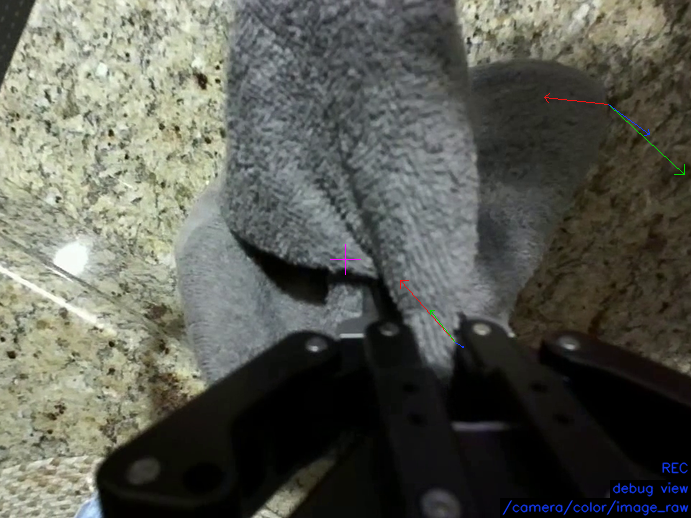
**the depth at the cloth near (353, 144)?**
It's about 0.140m away.

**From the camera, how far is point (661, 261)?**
About 0.441m from the camera.

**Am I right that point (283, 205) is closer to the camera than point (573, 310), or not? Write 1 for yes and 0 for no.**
1

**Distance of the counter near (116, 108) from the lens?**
It's about 0.400m away.

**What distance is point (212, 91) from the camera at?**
Around 0.396m.

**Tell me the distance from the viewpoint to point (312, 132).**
Close to 0.146m.

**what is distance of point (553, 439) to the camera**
Around 0.086m.

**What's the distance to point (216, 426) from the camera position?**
0.093m from the camera.

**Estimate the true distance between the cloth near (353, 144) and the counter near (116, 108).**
~0.328m

